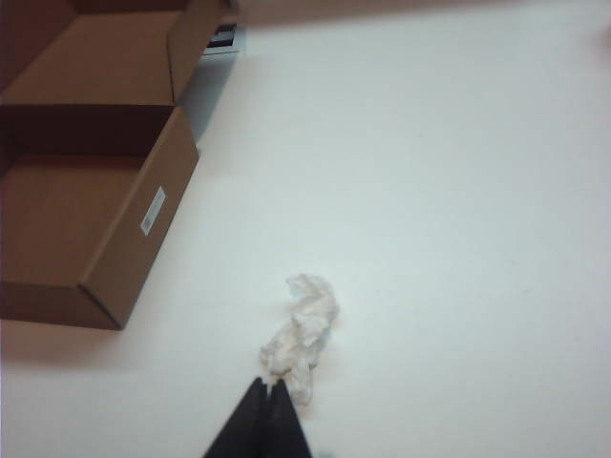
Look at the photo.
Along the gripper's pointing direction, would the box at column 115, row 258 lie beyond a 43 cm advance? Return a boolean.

false

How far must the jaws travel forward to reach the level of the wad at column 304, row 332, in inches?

Estimated 6.2 in.

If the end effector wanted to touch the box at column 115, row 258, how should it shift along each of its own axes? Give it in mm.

The fingertips will meet the box at column 115, row 258 after a gripper-frame move of 130 mm to the left, 93 mm down and 180 mm forward.

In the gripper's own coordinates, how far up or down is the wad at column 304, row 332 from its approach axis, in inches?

In gripper coordinates, the vertical correction needed to align with the wad at column 304, row 332 is 5.5 in down.

